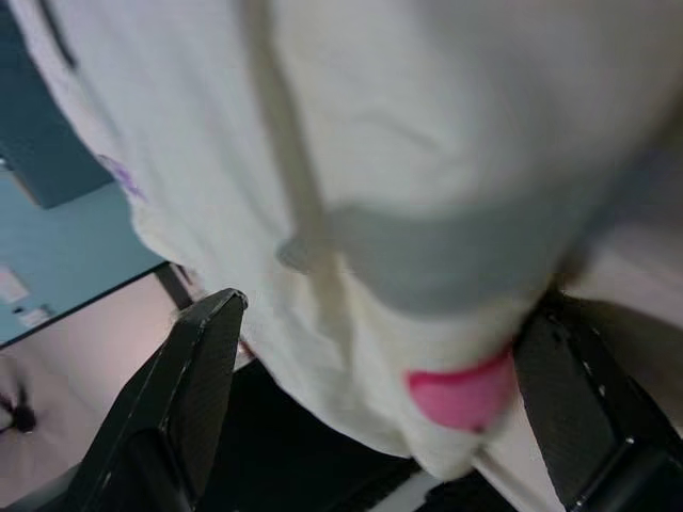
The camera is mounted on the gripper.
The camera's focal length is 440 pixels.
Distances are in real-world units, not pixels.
distance between the spot at (x=497, y=194) and the spot at (x=271, y=288) ... 8.7 cm
estimated depth of the spot at (x=497, y=194) ... 6.2 cm
measured depth of the spot at (x=268, y=59) ... 7.5 cm
the spot at (x=490, y=317) camera depth ... 8.3 cm
